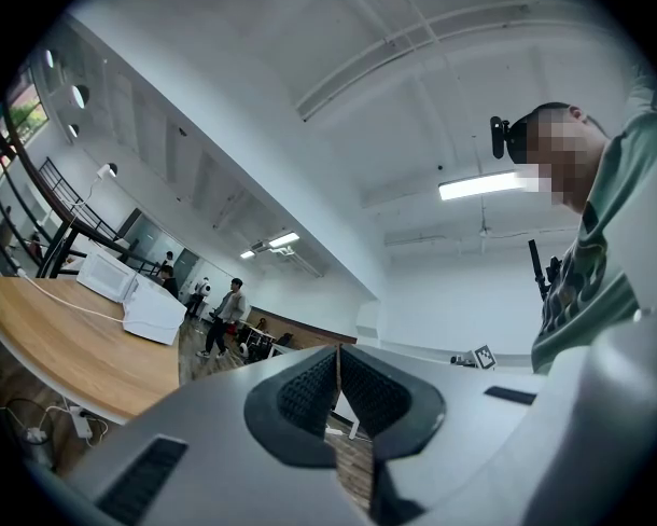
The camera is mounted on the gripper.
lens-to-spot at column 284, row 336 distance (m):
3.90
the spot at column 393, row 249 z distance from camera (m):
3.07
proximity winner the spot at column 456, row 212 vs the spot at column 399, row 299:
spot at column 456, row 212
range to the spot at column 302, row 140 (m):
1.80
est. distance the spot at column 393, row 249 to the spot at column 284, row 336 (m):
3.33
the spot at column 415, row 345 z distance from camera (m):
2.11
distance from camera to the spot at column 435, row 353 (m):
1.91
Euclidean distance the spot at column 456, row 212 to the spot at column 399, row 299 (m):
1.73
